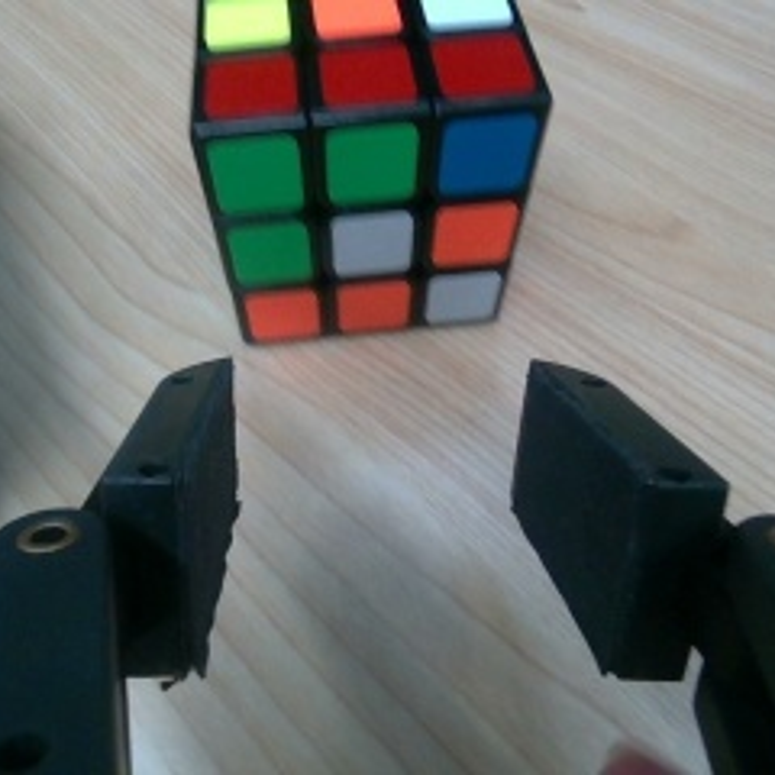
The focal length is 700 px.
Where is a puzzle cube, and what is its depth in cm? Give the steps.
Pixel: (360, 159)
Opposite edges: (198, 171), (534, 171)
Size in pixels = 534 - 198 = 336 px
Real size ≈ 5.5 cm
Depth = focal length · real size / size in pixels = 700 · 5.5 / 336 = 11.5 cm
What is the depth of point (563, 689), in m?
0.113
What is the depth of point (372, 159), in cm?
11.2
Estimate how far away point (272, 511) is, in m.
0.132
